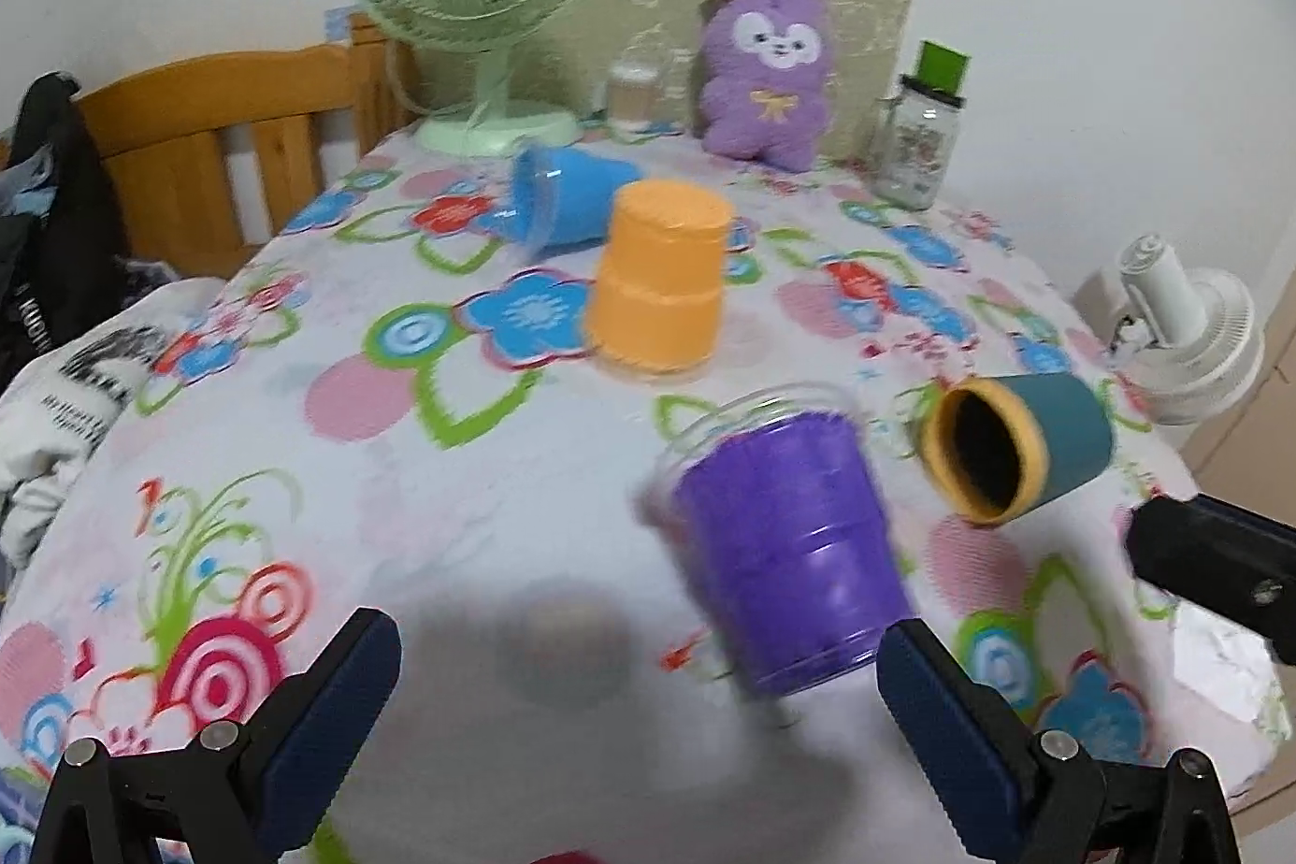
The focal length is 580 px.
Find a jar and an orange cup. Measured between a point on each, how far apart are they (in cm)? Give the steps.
Jar: at (920, 138), depth ~ 46.4 cm
Orange cup: at (663, 288), depth ~ 24.0 cm
Offset across the image ~ 36.6 cm
Depth offset = 46.4 - 24.0 = 22.4 cm
Straight-line distance = sqrt(offset across the image**2 + depth offset**2) = sqrt(36.6**2 + 22.4**2) = 42.9 cm
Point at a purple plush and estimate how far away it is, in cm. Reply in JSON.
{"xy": [766, 73], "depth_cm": 47.1}
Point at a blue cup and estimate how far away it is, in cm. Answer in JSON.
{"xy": [569, 194], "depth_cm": 30.6}
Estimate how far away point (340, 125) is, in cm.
57.2
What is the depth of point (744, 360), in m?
0.292
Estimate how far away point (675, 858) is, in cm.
13.3
